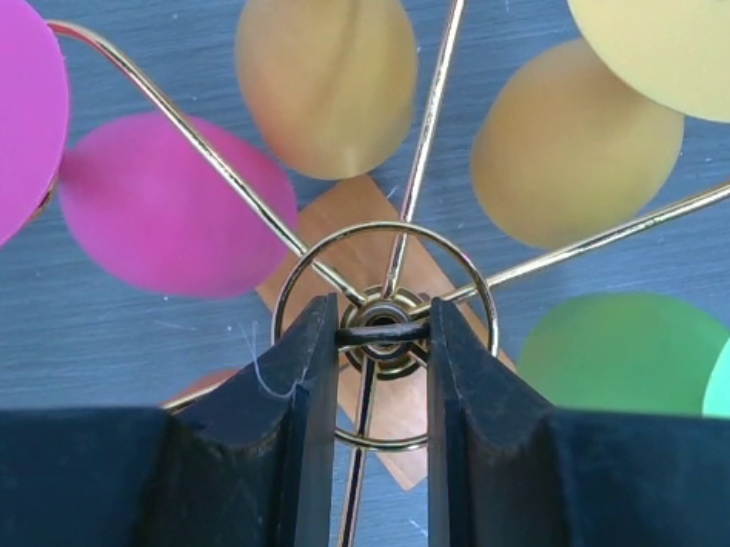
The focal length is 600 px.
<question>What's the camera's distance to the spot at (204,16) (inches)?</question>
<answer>It's 19.3 inches away.</answer>
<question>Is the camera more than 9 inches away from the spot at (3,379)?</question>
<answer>Yep</answer>
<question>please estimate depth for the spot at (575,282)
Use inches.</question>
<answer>Roughly 18.2 inches from the viewpoint.</answer>
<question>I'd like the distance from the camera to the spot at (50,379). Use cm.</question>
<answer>The depth is 48.3 centimetres.</answer>
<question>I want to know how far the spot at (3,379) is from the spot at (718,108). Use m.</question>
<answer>Best guess: 0.522 metres.</answer>
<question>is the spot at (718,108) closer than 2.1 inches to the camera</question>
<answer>Nope</answer>
